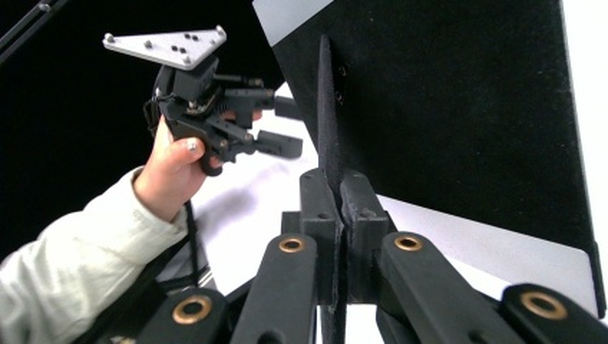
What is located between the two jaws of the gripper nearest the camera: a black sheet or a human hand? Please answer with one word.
Sheet

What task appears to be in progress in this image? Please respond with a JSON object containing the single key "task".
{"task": "gripping the edge of a thin black sheet or flap"}

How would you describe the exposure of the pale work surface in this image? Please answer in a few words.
Very bright, partly overexposed

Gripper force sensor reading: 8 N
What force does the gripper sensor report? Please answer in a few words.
8 N

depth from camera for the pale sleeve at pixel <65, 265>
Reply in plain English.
35.8cm or so.

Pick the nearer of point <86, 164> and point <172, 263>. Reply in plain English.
Point <86, 164> is closer to the camera.

